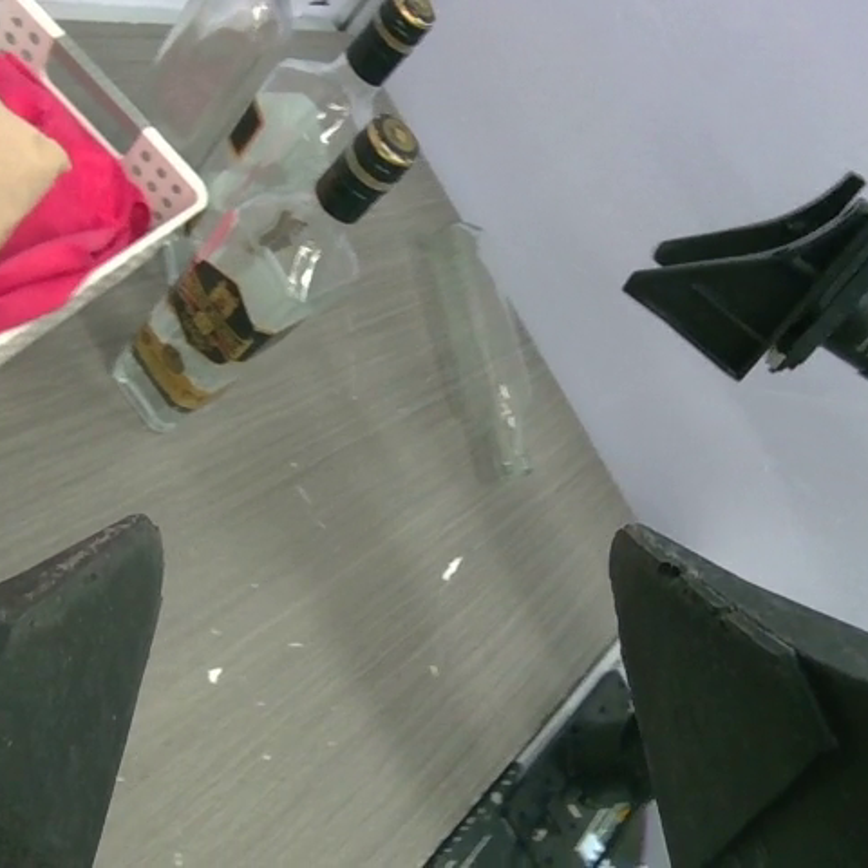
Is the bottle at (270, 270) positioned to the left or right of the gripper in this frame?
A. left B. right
A
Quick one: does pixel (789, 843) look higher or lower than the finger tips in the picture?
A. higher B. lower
B
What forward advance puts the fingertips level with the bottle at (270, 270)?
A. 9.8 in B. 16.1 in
A
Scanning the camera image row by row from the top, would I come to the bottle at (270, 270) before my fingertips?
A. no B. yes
B
